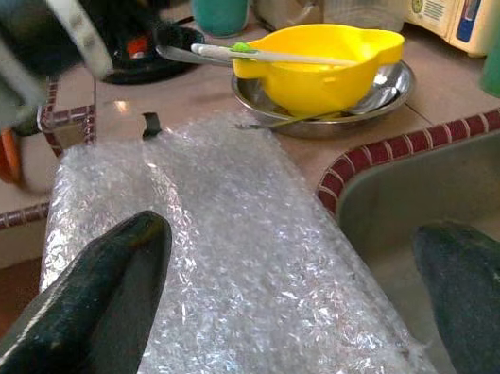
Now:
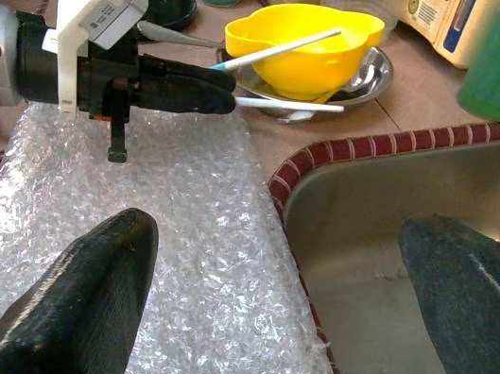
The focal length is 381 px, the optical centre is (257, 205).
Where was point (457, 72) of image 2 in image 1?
[476, 60]
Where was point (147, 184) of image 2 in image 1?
[197, 210]
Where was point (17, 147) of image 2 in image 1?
[61, 196]
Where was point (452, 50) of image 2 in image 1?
[467, 40]
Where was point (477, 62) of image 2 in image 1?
[497, 47]
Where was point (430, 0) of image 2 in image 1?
out of view
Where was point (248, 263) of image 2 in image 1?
[319, 274]
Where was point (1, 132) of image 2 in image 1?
[32, 188]
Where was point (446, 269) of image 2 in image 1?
on the gripper
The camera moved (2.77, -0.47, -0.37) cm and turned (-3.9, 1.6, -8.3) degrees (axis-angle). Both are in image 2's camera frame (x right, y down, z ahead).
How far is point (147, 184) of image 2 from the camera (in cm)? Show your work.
In image 1: (197, 210)
Lens distortion: small
Without the rotation = (197, 210) rotated by (3.9, -1.6, 8.3) degrees = (188, 175)
Parallax in x = 188 − 147 = 41 px
Pixels from centre = 188 − 257 = -69 px
Depth = (focal length × move right − pixels from centre × move ahead) / parallax = (381 × 2.77 − (-69) × (-0.37)) / 41 = (1055.37 − 25.53) / 41 = 1029.84 / 41 = 25.1 cm
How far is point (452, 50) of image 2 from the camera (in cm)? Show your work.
In image 1: (467, 40)
Lens distortion: small
Without the rotation = (467, 40) rotated by (3.9, -1.6, 8.3) degrees = (483, 43)
Parallax in x = 483 − 452 = 31 px
Pixels from centre = 483 − 257 = 226 px
Depth = (focal length × move right − pixels from centre × move ahead) / parallax = (381 × 2.77 − 226 × (-0.37)) / 31 = (1055.37 − (-83.62)) / 31 = 1138.99 / 31 = 36.7 cm
